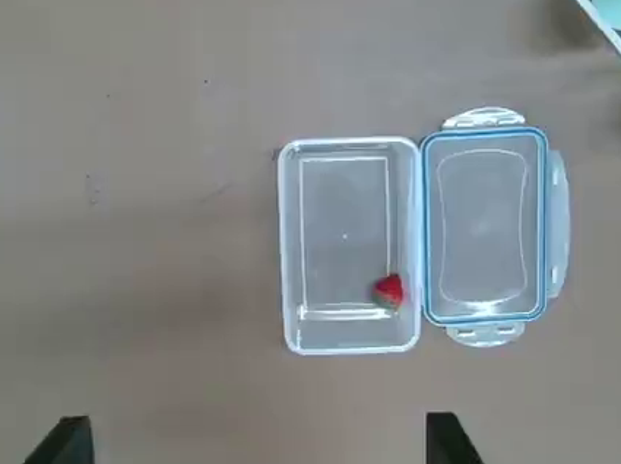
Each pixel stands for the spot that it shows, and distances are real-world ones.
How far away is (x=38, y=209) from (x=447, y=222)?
0.42m

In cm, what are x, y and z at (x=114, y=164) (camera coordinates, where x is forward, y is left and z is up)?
(57.4, 20.1, 7.0)

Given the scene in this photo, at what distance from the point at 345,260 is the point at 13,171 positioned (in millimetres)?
356

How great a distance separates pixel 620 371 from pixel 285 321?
369 millimetres

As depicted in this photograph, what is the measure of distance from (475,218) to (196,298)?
30.4 centimetres

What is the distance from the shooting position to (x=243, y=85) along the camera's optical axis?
1.849 ft

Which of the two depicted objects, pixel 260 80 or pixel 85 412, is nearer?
pixel 260 80

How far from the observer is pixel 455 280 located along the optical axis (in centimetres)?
59.9

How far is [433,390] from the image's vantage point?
62.2 centimetres

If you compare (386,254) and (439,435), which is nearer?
(439,435)

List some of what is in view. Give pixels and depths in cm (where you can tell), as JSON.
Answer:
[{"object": "clear plastic box", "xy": [314, 232]}, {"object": "strawberry", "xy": [389, 291], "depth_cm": 58.8}]

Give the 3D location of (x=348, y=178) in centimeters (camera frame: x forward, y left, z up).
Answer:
(58.1, -3.9, 5.5)

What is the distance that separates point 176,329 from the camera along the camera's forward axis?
0.61 meters

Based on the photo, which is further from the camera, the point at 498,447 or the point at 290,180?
the point at 498,447

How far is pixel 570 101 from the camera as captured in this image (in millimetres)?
572

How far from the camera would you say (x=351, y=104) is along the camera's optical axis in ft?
1.87

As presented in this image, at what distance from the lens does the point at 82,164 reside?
0.57 meters

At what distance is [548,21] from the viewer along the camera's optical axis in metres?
0.56
